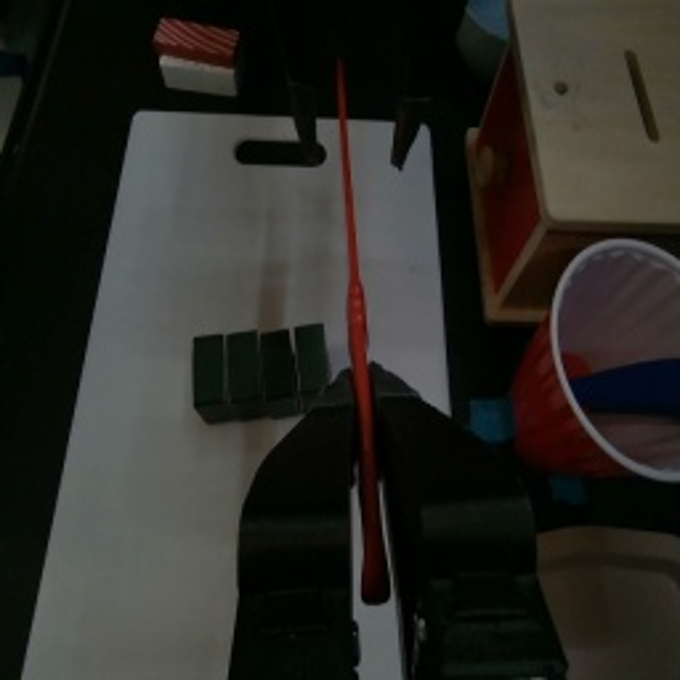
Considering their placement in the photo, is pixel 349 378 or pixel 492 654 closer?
pixel 492 654

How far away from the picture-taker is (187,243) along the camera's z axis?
34.9 centimetres

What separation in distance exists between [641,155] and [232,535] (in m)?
0.32

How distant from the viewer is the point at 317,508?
0.07 meters

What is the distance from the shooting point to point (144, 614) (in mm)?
263

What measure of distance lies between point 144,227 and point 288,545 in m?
0.34

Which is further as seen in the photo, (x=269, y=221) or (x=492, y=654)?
(x=269, y=221)

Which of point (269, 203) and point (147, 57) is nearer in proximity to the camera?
point (269, 203)

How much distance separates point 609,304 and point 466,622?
0.25 meters

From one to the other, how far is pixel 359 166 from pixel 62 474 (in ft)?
0.99

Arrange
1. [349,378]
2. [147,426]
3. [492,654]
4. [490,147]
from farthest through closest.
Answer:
[490,147], [147,426], [349,378], [492,654]

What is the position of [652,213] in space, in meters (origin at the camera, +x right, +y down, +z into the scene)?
(0.185, -0.057, 0.246)

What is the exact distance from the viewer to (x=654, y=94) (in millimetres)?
277

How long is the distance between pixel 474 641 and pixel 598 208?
0.24m

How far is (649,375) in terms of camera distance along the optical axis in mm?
238

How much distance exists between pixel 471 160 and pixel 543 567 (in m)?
0.26

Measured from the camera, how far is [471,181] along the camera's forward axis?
37.5 centimetres

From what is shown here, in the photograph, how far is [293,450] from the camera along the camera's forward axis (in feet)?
0.30

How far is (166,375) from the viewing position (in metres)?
0.31

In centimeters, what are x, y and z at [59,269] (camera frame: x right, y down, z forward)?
(-23.2, -4.4, 33.8)

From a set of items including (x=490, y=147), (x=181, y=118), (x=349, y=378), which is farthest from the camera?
(x=181, y=118)

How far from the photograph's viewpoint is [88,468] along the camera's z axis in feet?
0.95

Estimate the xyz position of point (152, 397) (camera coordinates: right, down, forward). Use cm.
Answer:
(-14.1, 3.1, 30.8)
